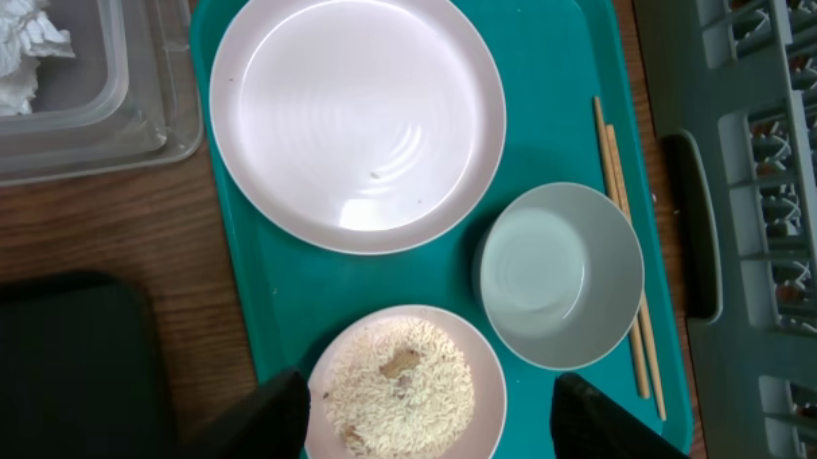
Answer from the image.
Q1. Would the horizontal pixel coordinate of the centre be larger than that of the small white bowl at pixel x=557, y=267?
A1. no

Q2. Which side of the frame, right or left, holds the white tissue at pixel x=31, y=38?
A2. left

